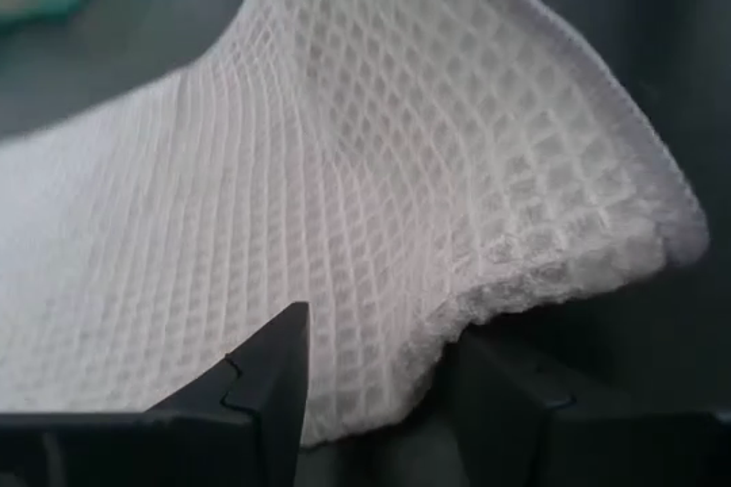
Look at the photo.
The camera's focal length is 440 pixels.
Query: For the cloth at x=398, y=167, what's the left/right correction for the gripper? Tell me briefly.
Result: It comes to 0.4 inches right.
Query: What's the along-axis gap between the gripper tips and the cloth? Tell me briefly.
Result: 1.6 inches ahead.
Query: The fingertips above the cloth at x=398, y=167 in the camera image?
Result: No.
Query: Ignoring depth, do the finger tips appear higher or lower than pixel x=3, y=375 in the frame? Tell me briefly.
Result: In the frame, the finger tips appear higher than pixel x=3, y=375.
